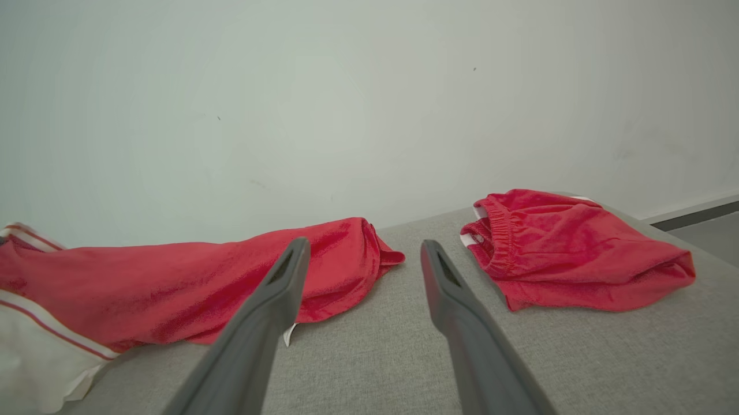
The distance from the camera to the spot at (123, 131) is 639 millimetres.
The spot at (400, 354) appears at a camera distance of 232 millimetres.
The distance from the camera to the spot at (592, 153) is 680 millimetres.
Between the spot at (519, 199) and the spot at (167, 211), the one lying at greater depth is the spot at (167, 211).
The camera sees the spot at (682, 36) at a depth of 575 millimetres.
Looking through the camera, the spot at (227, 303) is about 299 millimetres away.
